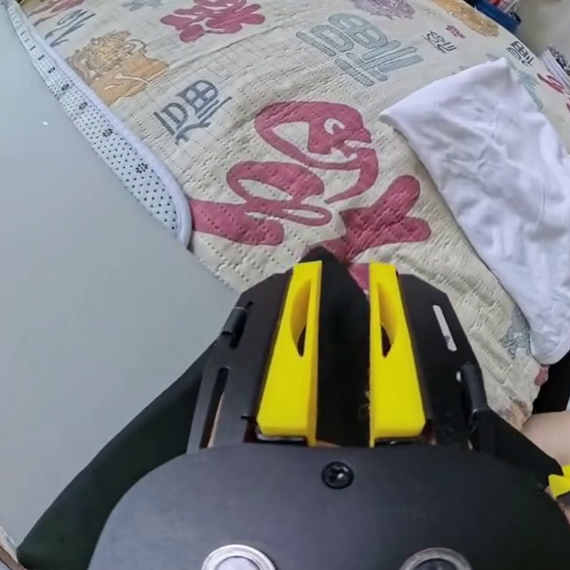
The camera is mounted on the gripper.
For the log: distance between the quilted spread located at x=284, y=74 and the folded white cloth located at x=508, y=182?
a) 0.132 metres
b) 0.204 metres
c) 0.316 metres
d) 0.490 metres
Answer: c
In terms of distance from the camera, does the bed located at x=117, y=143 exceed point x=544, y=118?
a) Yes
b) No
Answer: b
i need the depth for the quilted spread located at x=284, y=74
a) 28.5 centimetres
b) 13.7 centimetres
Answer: a
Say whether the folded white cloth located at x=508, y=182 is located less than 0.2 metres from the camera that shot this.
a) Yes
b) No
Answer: b
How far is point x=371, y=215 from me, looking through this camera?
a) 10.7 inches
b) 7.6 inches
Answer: a
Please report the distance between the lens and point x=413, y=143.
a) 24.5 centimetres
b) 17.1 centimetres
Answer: a
